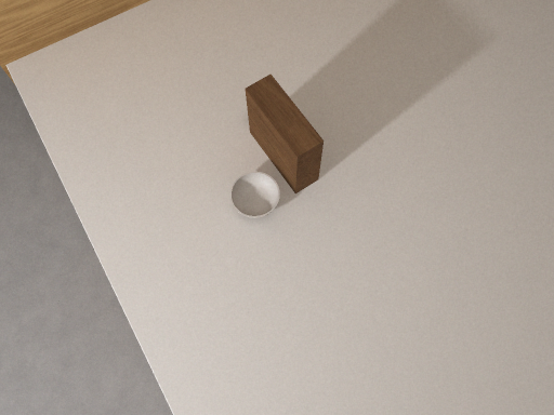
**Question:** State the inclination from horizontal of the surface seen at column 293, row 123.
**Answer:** Approx. 0°

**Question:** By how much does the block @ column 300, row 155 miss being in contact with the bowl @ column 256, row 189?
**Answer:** Approx. 2.4 cm

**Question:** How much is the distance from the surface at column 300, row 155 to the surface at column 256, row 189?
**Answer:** Approx. 17.5 cm

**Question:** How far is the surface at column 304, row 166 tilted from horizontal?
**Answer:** Approx. 90°

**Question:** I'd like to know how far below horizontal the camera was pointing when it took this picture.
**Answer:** Approx. 68°

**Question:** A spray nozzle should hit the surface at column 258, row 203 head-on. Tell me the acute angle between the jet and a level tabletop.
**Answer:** Approx. 89°

